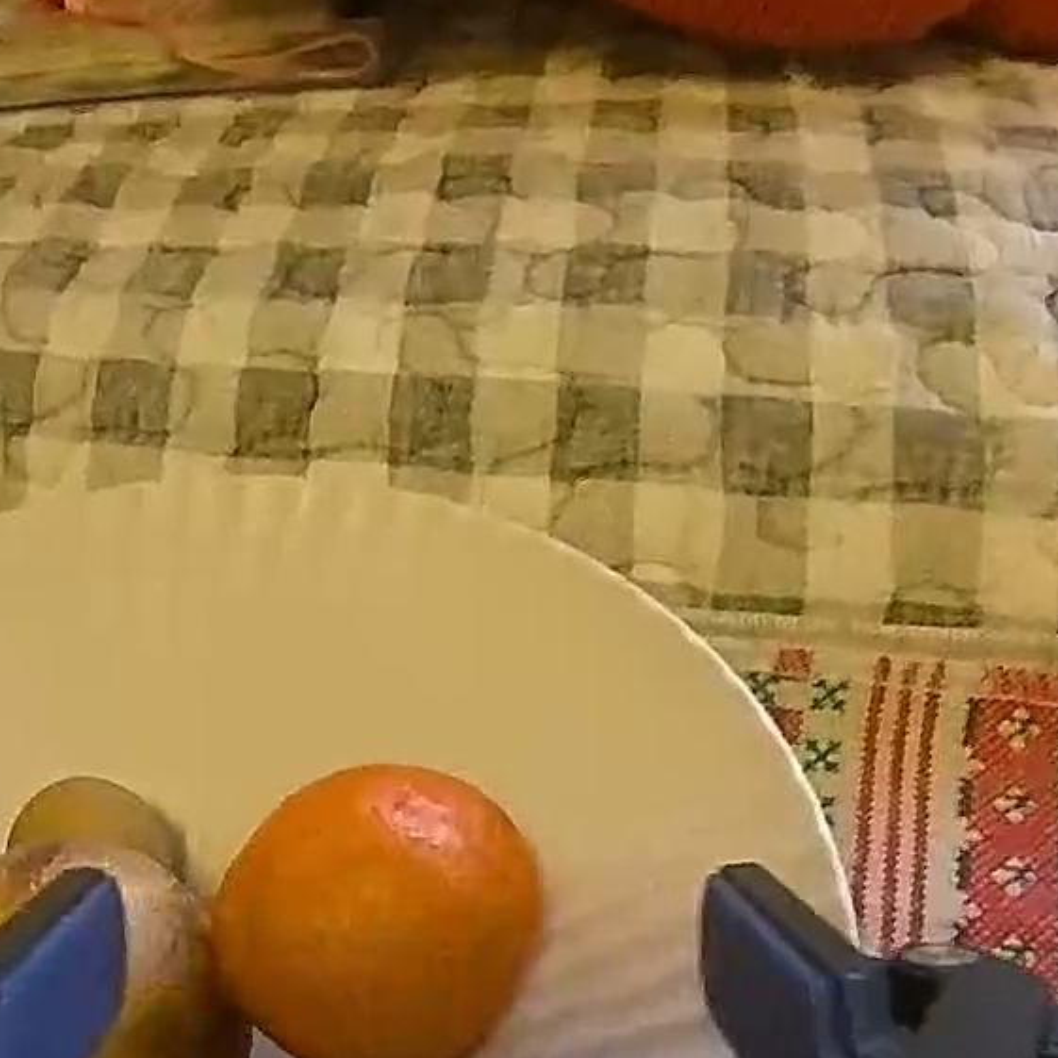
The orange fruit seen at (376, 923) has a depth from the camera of 17.3cm.
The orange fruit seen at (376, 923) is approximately 4.1cm in width.
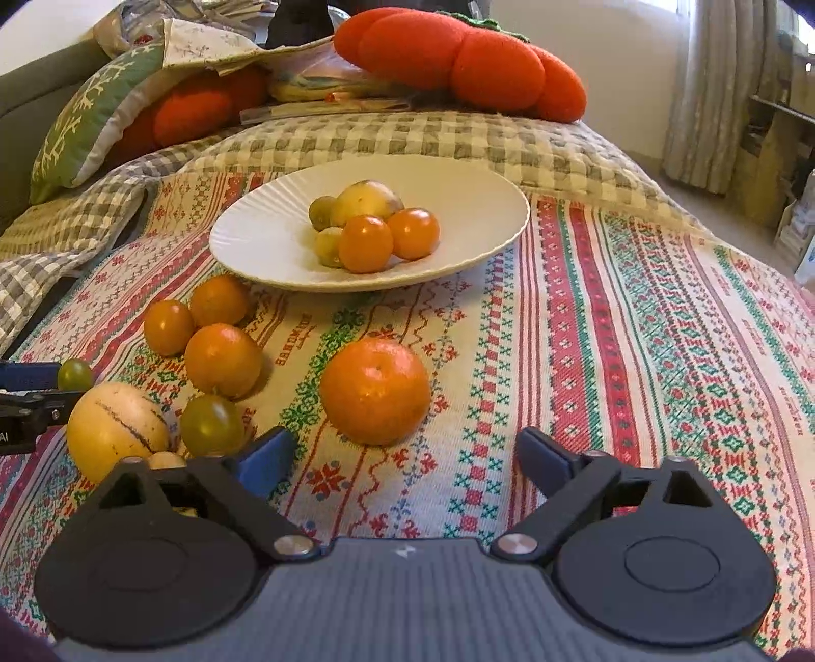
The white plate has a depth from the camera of 25.0cm.
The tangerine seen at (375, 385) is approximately 4.2cm in width.
